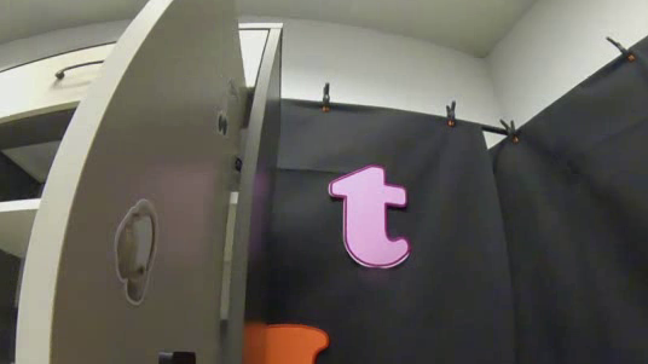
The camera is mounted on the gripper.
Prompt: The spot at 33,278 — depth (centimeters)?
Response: 9.5 centimeters.

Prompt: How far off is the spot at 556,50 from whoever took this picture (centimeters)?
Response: 146.2 centimeters.

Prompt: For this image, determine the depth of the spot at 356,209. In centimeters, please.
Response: 89.5 centimeters.

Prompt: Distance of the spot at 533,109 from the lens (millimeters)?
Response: 1495 millimeters.

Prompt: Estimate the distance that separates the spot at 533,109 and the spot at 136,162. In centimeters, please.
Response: 169.0 centimeters.

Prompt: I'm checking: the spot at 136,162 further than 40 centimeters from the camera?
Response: No.

